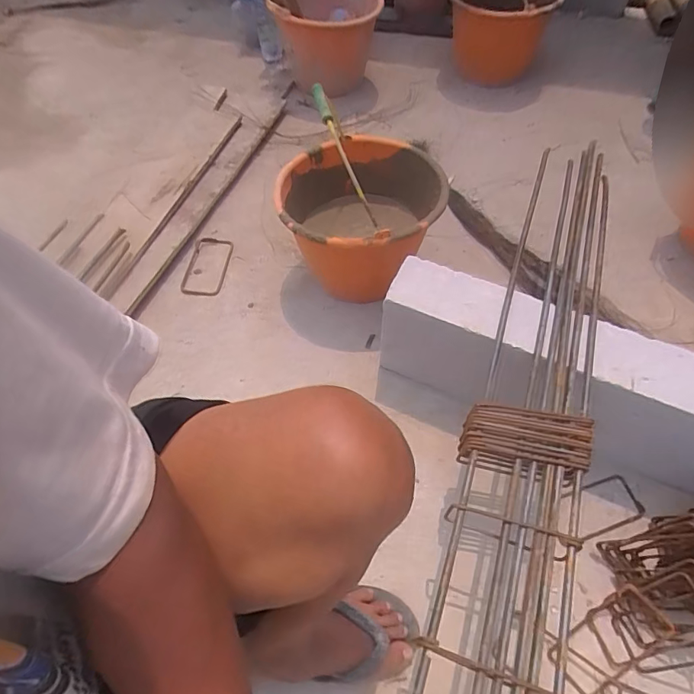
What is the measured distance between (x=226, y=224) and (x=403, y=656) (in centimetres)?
98.9

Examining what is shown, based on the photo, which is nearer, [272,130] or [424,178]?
[424,178]

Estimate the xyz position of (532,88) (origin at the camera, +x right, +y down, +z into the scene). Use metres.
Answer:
(0.606, -0.845, 1.531)

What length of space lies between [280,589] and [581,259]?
693 mm

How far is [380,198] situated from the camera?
3.577 feet

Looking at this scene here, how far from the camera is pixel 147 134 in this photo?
1.42 meters

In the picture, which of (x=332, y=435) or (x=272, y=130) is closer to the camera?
(x=332, y=435)

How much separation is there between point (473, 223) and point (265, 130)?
705 millimetres

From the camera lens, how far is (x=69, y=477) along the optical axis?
21.9 centimetres

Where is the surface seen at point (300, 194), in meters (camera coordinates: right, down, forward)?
(-0.109, -0.360, 1.105)

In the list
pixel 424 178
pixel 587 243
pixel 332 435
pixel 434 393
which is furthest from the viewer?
pixel 424 178

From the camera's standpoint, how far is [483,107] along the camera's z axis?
1.58 metres

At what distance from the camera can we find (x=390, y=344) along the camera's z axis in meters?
0.83

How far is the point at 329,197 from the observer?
1.08 meters

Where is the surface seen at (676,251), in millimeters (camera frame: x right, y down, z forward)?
(789, -229, 1122)

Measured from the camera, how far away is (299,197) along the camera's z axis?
111.2 cm

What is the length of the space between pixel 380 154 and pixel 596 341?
606 mm

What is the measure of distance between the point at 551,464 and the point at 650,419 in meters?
0.21

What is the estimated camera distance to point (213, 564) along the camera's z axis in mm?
330

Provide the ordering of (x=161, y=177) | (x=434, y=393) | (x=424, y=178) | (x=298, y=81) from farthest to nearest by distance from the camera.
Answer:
(x=298, y=81), (x=161, y=177), (x=424, y=178), (x=434, y=393)

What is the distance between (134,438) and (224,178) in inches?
45.86

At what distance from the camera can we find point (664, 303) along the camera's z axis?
1022mm

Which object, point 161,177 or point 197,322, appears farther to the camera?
point 161,177
